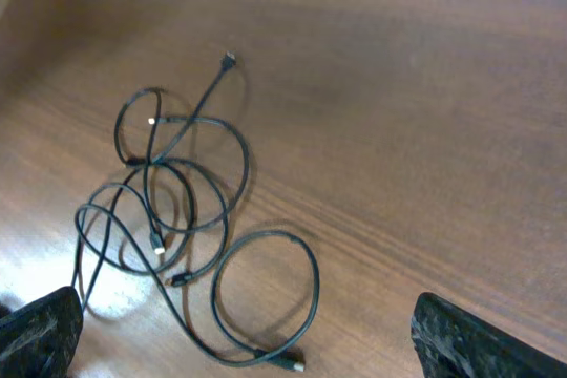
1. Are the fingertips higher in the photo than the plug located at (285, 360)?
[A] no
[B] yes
[B] yes
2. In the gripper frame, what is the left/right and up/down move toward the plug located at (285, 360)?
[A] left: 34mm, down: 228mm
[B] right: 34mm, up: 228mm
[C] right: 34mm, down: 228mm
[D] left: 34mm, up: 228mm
[C] right: 34mm, down: 228mm
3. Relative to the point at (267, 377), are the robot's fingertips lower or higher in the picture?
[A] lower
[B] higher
[B] higher
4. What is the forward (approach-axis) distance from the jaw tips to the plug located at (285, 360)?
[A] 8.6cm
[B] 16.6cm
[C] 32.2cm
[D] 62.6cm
[B] 16.6cm
